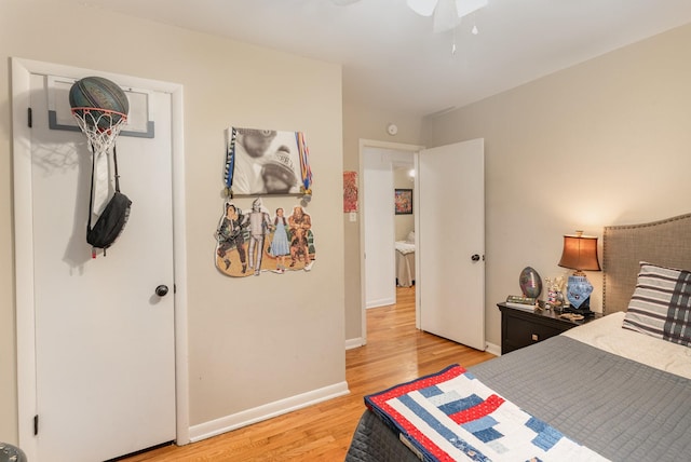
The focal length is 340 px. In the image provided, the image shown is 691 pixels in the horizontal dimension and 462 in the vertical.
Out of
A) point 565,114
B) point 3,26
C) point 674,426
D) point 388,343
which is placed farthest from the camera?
point 388,343

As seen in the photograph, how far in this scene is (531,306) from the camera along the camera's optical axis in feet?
8.75

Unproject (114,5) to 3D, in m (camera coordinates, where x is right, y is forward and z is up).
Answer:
(-1.23, 1.82, 1.20)

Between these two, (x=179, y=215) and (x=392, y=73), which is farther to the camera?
(x=392, y=73)

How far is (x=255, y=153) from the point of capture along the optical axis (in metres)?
2.24

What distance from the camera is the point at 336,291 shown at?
8.54 ft

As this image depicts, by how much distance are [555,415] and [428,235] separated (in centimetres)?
273

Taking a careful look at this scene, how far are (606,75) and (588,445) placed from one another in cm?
251

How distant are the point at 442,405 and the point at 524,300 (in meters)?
1.86

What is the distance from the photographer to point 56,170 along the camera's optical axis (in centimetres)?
176

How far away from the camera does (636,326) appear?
74.2 inches

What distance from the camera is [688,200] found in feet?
6.75

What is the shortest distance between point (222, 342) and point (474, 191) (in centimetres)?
260

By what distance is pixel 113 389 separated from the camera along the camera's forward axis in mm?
1917

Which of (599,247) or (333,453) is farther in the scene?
(599,247)

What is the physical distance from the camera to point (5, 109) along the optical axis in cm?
166

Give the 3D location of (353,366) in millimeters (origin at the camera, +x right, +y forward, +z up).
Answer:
(74, 3104, -1238)

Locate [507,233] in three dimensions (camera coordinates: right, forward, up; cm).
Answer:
(152, 317, -3)

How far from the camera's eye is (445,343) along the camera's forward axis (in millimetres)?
3623

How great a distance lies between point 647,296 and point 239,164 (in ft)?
8.29

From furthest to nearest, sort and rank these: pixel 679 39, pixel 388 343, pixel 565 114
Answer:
pixel 388 343, pixel 565 114, pixel 679 39

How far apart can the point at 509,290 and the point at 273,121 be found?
2558mm
